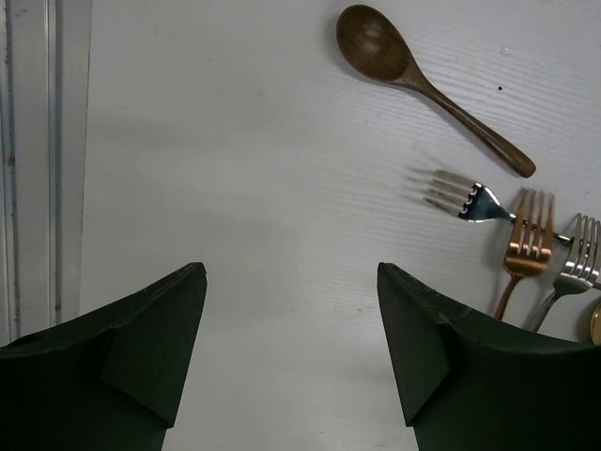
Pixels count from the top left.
(1) When the copper fork at (527,257) is dragged toward the photo's centre, which side of it leads, right or left?
Solution: left
(2) Suppose two grippers wait at opposite side edges of the image. Which one, left or right, has the shorter reach to the silver fork at (460,196)?
Solution: right
(3) Which half of the photo would a careless crop have to discard to lose the copper fork at (527,257), left or right?
Solution: right
